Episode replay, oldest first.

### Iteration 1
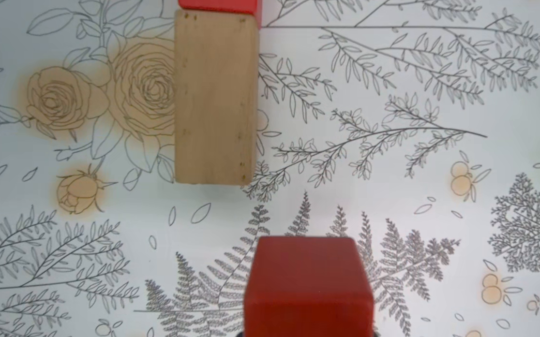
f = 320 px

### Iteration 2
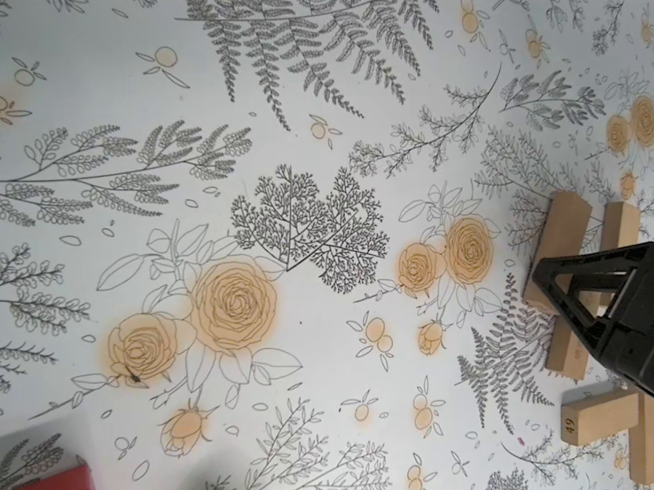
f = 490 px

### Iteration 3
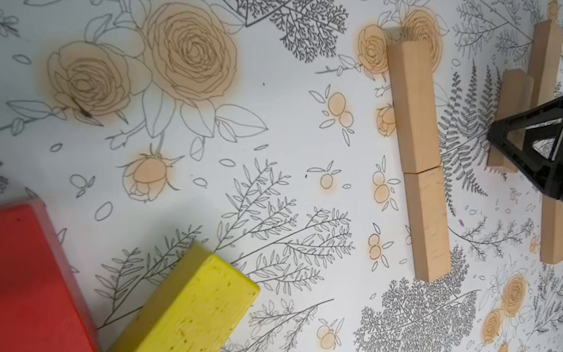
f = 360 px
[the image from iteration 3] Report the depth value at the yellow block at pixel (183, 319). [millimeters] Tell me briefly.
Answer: Depth: 154 mm.
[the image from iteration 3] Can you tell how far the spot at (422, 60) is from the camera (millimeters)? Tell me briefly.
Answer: Close to 221 mm.
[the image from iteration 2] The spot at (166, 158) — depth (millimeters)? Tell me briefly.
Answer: 220 mm, roughly.
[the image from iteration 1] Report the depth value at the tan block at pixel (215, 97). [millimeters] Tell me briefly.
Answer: About 123 mm from the camera.
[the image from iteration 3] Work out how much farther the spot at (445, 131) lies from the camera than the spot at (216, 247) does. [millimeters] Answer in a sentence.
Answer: Depth difference is 63 mm.
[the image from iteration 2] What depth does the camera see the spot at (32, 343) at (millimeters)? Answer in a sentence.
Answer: I'd estimate 196 mm.
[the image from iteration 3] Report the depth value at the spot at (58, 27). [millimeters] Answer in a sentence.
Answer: I'd say 165 mm.
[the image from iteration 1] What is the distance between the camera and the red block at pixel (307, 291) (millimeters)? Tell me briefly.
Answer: Around 70 mm.
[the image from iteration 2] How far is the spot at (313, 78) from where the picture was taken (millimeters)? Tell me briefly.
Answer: Somewhere near 252 mm.
